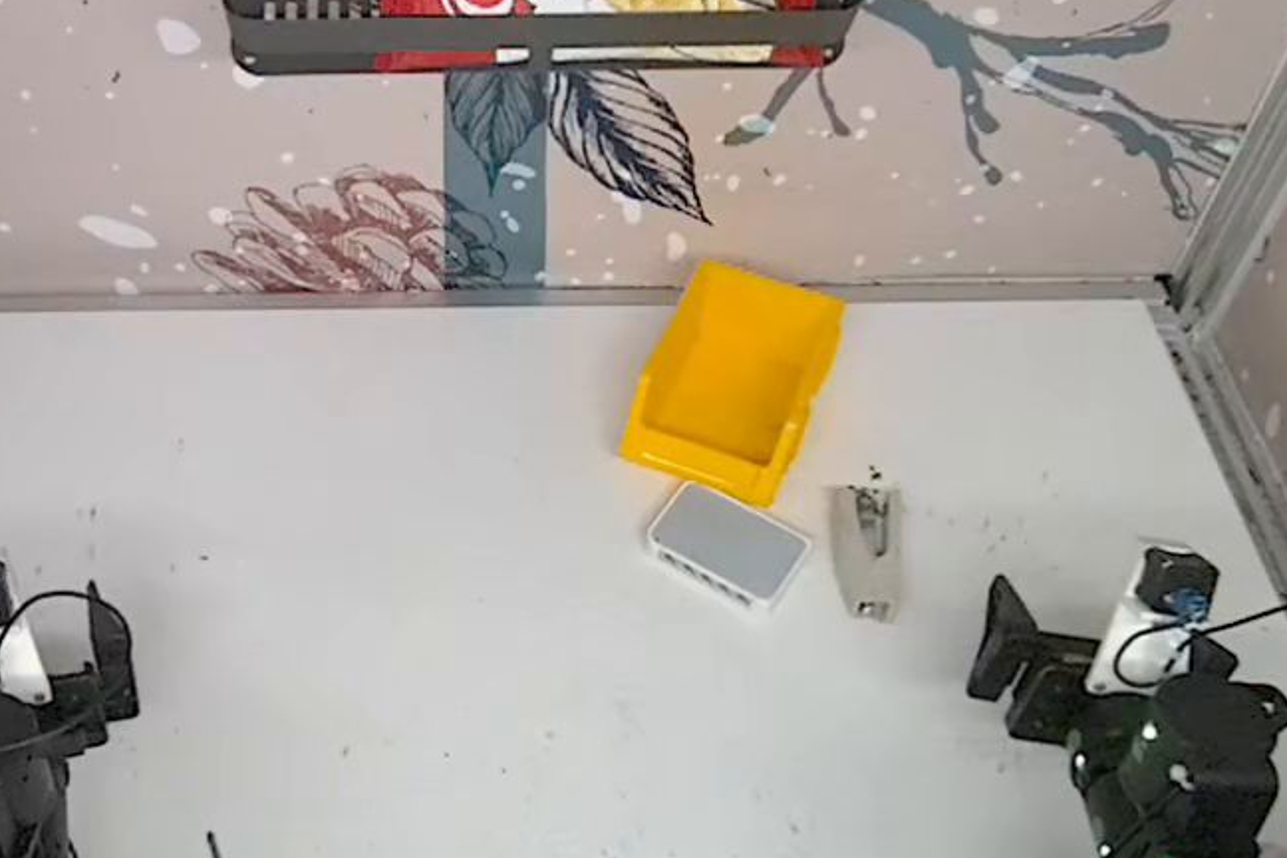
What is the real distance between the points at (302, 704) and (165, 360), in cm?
35.7
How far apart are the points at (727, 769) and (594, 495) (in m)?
0.242
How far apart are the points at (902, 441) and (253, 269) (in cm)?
56.0
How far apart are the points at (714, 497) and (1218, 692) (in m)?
0.406
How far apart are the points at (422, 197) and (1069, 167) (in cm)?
53.2
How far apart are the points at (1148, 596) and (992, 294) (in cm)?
53.7
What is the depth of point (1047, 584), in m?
1.050
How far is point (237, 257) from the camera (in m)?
1.244
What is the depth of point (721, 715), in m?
0.991
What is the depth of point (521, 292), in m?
1.271
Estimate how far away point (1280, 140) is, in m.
1.131
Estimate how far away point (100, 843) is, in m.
0.925
